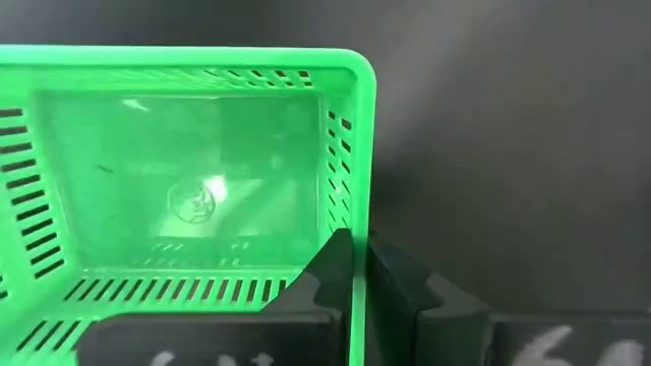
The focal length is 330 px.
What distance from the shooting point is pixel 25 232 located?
14.9 cm

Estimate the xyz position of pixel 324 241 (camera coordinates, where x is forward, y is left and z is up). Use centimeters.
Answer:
(16.6, 0.2, -2.8)

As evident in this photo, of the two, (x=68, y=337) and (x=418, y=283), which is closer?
(x=418, y=283)

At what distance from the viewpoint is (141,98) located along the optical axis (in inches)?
6.10

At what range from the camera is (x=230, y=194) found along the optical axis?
167 millimetres

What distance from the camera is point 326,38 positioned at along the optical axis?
154 millimetres

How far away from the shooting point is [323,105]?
0.153 metres

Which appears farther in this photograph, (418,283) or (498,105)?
(498,105)

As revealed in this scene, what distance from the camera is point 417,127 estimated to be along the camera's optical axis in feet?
0.534

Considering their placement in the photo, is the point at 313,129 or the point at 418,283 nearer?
the point at 418,283

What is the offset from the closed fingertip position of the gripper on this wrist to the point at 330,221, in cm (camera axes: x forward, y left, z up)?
(4.3, 0.9, 0.3)

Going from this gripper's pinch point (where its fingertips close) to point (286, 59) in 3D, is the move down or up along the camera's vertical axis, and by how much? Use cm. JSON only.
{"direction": "up", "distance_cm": 5.1}

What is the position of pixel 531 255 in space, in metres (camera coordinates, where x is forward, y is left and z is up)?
(0.177, -0.110, -0.038)

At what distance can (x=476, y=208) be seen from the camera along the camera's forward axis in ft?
0.562

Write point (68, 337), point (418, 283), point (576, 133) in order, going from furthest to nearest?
point (576, 133)
point (68, 337)
point (418, 283)

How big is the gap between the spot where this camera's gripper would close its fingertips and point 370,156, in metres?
0.034

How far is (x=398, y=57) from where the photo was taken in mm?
156

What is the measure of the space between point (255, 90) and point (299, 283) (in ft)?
0.350

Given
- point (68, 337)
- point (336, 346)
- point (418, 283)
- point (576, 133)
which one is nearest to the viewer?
point (336, 346)

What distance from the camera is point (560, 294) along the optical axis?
18.1 centimetres

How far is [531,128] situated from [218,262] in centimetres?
17.5

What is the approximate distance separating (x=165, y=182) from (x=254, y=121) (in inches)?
2.17

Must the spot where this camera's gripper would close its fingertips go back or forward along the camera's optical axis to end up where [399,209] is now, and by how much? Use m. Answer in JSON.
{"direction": "forward", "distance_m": 0.061}

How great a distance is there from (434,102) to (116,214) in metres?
0.170

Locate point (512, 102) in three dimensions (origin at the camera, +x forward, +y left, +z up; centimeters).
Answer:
(16.1, -9.1, 4.1)

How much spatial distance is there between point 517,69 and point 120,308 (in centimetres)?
22.1

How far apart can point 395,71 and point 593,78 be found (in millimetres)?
98
